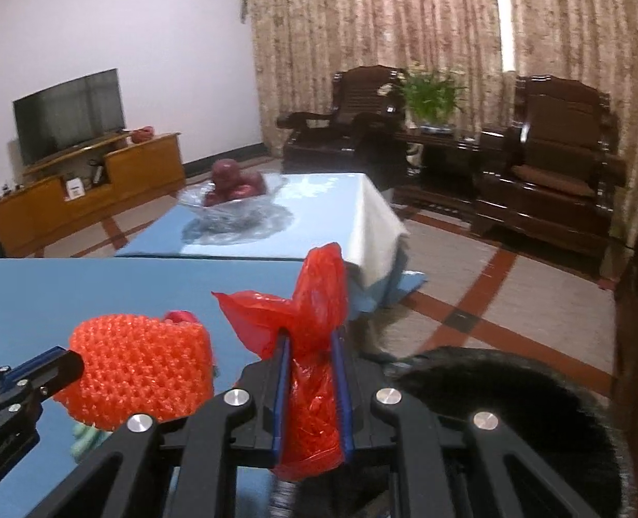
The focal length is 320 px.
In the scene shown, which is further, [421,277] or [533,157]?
[533,157]

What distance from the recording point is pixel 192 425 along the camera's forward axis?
0.065 meters

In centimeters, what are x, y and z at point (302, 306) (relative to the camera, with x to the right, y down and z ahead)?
(-0.6, 1.7, 11.5)

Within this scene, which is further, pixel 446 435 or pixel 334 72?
pixel 334 72

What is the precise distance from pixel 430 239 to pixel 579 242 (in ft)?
2.766

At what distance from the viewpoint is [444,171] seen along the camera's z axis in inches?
86.37

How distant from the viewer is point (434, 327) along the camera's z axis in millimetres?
1082

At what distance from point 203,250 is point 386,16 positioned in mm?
2657

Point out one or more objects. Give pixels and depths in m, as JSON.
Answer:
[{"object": "black trash bag", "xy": [507, 399], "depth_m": 0.283}, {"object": "crumpled red plastic bag", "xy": [305, 311], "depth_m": 0.114}]

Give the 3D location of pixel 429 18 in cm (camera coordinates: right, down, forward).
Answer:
(88.7, -189.2, 186.9)

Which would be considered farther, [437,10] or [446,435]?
[437,10]

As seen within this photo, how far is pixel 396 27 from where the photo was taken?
6.841ft

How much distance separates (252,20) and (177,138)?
1.940m

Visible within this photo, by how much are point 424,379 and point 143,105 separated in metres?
3.539

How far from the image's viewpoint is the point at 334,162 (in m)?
2.155

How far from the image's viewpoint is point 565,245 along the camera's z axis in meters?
1.263

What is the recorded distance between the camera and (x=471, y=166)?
174.0 centimetres

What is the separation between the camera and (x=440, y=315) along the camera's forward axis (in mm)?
1137
